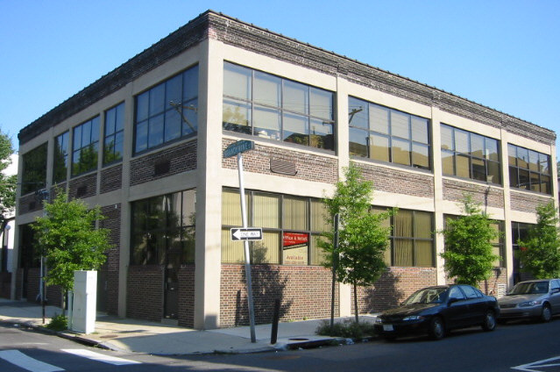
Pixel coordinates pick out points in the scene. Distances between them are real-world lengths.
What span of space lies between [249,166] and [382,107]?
7136mm

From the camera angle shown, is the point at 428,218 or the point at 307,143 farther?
the point at 428,218

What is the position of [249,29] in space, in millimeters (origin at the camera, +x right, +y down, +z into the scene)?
(-969, -4941, 17547)

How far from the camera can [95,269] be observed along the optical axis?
18297 mm

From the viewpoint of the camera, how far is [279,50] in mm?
18375

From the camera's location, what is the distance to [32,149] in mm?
29156

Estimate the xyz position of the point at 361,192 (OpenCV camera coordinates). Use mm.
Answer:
(2315, 187, 15781)

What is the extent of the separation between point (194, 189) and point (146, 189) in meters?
2.84

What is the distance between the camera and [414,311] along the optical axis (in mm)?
13852

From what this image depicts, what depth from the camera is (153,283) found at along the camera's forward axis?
18000 millimetres

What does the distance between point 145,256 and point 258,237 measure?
7.10m

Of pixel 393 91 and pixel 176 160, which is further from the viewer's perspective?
pixel 393 91

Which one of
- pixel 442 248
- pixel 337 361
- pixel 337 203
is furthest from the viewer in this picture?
pixel 442 248

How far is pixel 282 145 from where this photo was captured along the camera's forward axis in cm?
1794

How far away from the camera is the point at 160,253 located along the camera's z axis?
18078 mm

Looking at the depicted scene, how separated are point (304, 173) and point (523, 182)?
593 inches

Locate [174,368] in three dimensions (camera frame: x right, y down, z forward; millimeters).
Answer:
(-1893, 3274, 10000)

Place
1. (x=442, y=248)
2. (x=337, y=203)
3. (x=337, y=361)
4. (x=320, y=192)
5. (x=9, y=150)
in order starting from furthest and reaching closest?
(x=9, y=150) > (x=442, y=248) > (x=320, y=192) > (x=337, y=203) > (x=337, y=361)

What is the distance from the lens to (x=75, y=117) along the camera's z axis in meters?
24.5

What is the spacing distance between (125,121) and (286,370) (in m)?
13.3

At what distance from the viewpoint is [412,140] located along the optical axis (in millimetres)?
22438

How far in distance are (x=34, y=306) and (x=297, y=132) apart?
48.0 feet

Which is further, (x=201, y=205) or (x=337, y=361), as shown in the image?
(x=201, y=205)
